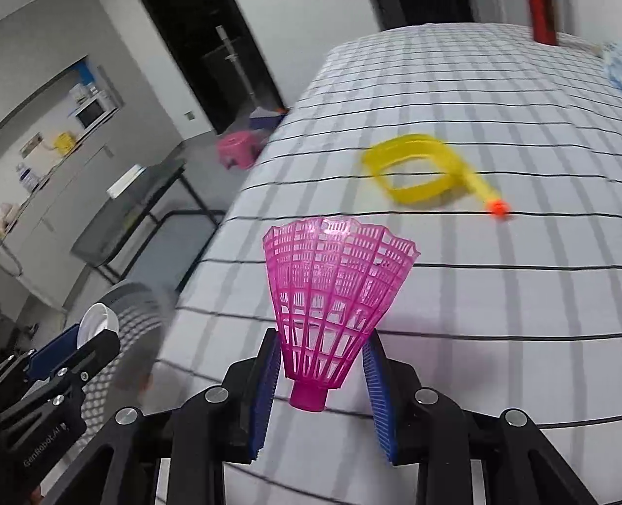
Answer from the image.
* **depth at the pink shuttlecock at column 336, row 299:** 0.10 meters
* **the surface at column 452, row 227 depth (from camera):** 0.19 meters
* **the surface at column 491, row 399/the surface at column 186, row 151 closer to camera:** the surface at column 491, row 399
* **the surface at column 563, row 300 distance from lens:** 0.13 meters
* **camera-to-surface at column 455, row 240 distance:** 0.18 meters
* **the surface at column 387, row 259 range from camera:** 0.10 meters
